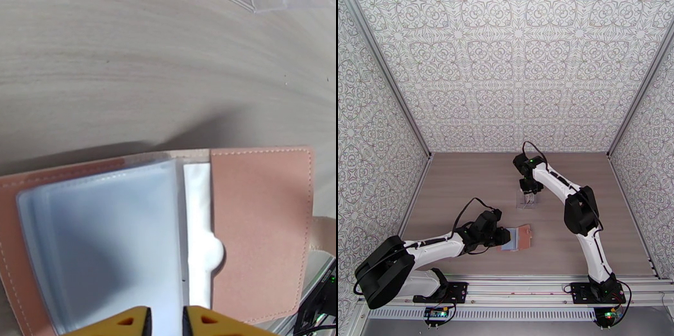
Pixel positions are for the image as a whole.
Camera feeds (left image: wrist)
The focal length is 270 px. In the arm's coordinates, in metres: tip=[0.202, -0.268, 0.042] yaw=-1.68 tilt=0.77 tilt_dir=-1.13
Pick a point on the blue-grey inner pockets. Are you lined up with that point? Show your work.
Blue-grey inner pockets: at (104, 237)
Where the gripper would land if lowered vertically: (130, 300)
Error right in the picture ~ -0.010 m
Error up in the picture ~ 0.030 m
Picture right, in the arm's axes = (cos(yaw), sin(yaw)) = (cos(-1.68), sin(-1.68)) = (-0.109, -0.994)
Picture up, in the arm's axes = (-sin(yaw), cos(yaw)) = (0.994, -0.109)
Move = error right * picture right + error up * picture up = -0.010 * (-0.109, -0.994) + 0.030 * (0.994, -0.109) = (0.031, 0.007) m
Goal = tip + move = (0.202, -0.268) + (0.031, 0.007) = (0.233, -0.261) m
Length of the move = sqrt(0.031**2 + 0.007**2) = 0.032 m
Lined up (within 0.02 m)? 0.032 >= 0.02, so no
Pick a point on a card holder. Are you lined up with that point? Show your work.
Card holder: at (262, 224)
Where the gripper would land if lowered vertically: (130, 300)
Error right in the picture ~ 0.065 m
Error up in the picture ~ 0.027 m
Picture right, in the arm's axes = (cos(yaw), sin(yaw)) = (cos(-1.68), sin(-1.68)) = (-0.109, -0.994)
Picture up, in the arm's axes = (-sin(yaw), cos(yaw)) = (0.994, -0.109)
Move = error right * picture right + error up * picture up = 0.065 * (-0.109, -0.994) + 0.027 * (0.994, -0.109) = (0.020, -0.068) m
Goal = tip + move = (0.202, -0.268) + (0.020, -0.068) = (0.222, -0.336) m
Length of the move = sqrt(0.020**2 + (-0.068)**2) = 0.071 m
Lined up (within 0.02 m)? 0.071 >= 0.02, so no
